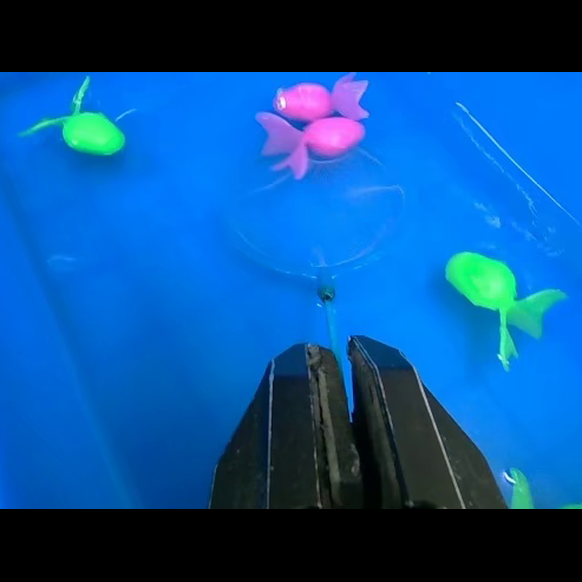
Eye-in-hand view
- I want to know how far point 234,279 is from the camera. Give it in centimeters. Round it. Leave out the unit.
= 17
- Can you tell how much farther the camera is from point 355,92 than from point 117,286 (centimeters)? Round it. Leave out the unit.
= 4
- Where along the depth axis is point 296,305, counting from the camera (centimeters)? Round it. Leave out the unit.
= 16
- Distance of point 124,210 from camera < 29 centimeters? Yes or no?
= yes
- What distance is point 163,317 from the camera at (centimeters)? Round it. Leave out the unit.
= 16
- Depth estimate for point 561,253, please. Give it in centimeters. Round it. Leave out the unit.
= 17
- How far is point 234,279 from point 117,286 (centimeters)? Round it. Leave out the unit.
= 4
